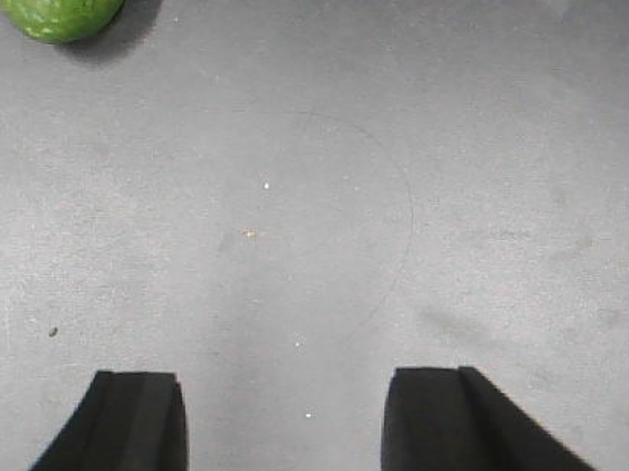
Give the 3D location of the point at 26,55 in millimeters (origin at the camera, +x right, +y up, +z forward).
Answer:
(-112, 70, 289)

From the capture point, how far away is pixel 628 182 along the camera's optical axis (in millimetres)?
284

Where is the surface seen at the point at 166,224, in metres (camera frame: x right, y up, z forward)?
(-0.057, 0.004, 0.284)

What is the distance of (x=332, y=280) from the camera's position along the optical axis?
0.28 m

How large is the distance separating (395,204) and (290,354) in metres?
0.07

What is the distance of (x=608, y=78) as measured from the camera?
0.939ft

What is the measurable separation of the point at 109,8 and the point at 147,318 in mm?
116

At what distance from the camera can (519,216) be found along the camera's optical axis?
11.18 inches

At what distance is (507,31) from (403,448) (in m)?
0.22

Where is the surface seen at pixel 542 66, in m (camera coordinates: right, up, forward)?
(0.085, 0.063, 0.287)

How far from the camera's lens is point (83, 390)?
0.28 metres

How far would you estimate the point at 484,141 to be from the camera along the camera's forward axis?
11.25 inches

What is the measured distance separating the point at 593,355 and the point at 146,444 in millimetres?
224

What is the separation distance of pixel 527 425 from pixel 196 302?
0.20 meters

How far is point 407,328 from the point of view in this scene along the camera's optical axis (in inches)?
11.09

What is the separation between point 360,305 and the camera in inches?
11.10

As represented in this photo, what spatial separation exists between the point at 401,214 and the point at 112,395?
0.19m

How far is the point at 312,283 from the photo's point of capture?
0.927ft
